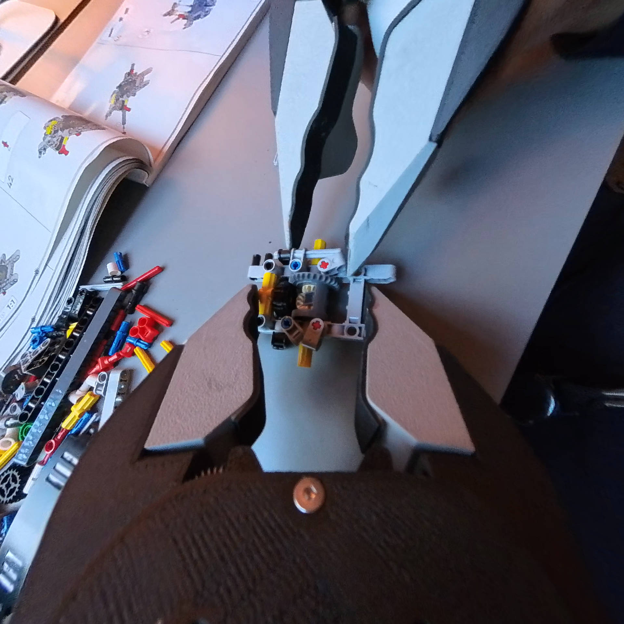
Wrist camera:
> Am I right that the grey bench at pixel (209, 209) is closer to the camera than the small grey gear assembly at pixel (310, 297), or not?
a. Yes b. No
b
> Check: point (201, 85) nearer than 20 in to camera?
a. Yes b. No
a
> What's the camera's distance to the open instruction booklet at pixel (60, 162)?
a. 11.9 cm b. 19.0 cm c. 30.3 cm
b
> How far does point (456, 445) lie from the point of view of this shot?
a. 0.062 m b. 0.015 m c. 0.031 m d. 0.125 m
a
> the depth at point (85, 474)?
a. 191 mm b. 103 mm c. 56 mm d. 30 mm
c
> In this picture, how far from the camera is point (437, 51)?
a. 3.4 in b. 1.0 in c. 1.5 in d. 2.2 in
a
